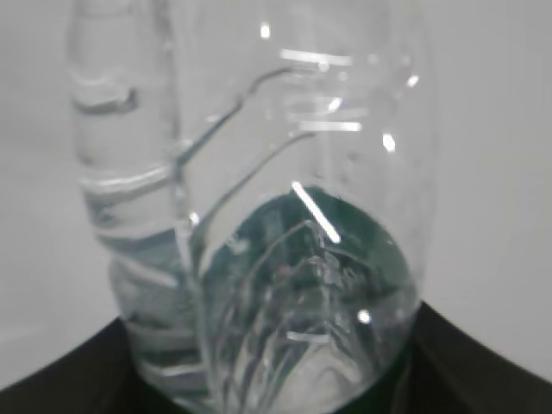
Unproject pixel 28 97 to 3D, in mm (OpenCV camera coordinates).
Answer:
(-120, -45, 205)

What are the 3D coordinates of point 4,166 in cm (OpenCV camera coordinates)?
(-12.3, -1.1, 19.3)

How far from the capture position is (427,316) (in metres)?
0.09

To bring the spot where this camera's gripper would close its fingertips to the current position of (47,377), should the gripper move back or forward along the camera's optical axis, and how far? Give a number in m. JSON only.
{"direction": "back", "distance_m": 0.053}

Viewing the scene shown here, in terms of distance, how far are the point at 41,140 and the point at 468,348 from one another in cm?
21.1

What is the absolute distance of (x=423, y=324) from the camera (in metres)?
0.09

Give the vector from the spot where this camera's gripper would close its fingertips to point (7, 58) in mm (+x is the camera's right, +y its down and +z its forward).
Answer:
(-123, -86, 74)

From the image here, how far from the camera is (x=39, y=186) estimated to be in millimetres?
211

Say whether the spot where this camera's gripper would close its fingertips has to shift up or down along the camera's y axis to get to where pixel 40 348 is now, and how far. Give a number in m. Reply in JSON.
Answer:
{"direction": "down", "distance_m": 0.052}

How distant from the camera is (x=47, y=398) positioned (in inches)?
2.40

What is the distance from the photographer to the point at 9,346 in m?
0.20

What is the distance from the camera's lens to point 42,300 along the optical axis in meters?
0.21

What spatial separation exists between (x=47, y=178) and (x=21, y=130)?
28mm

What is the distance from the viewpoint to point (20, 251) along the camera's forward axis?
7.96 inches

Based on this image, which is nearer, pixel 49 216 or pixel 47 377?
pixel 47 377

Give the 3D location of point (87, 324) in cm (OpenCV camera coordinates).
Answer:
(-10.7, 7.5, 24.0)

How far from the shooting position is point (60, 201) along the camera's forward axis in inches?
8.86

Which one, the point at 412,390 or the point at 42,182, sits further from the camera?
the point at 42,182

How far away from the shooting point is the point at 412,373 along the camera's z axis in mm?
78

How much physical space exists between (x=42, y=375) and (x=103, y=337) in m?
0.01

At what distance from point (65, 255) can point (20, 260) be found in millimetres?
28

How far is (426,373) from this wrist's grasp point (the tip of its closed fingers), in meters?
0.06
